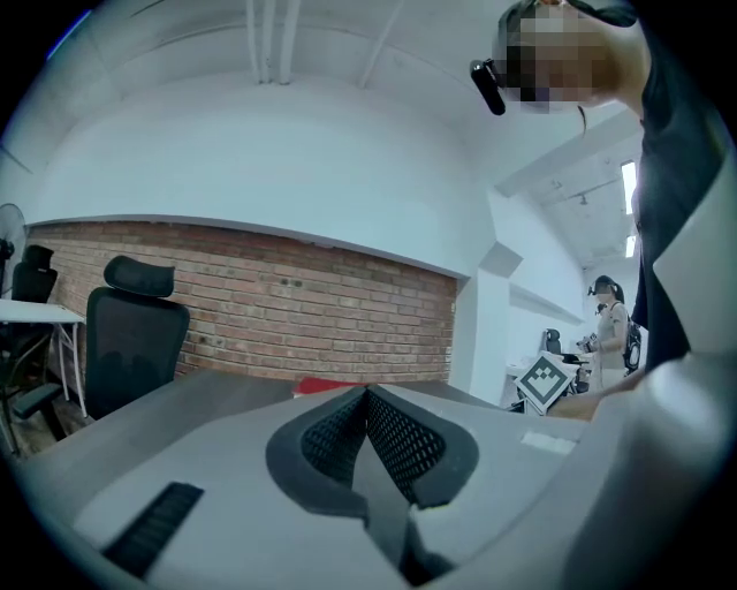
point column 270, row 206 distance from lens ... 749 mm
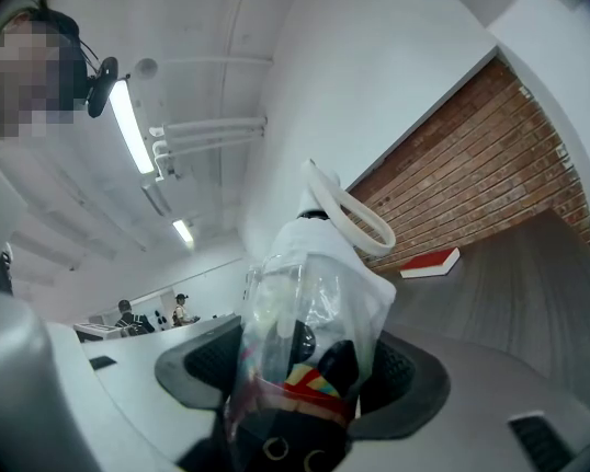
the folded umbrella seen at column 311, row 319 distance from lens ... 71 mm
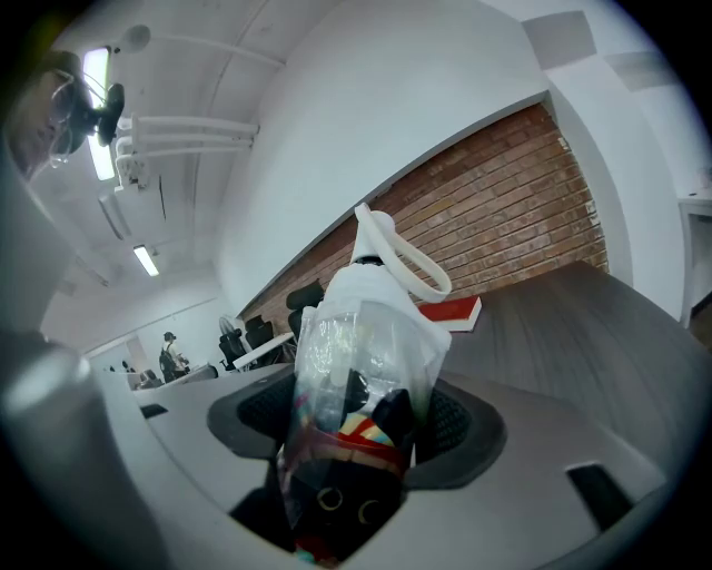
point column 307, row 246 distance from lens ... 1297 mm
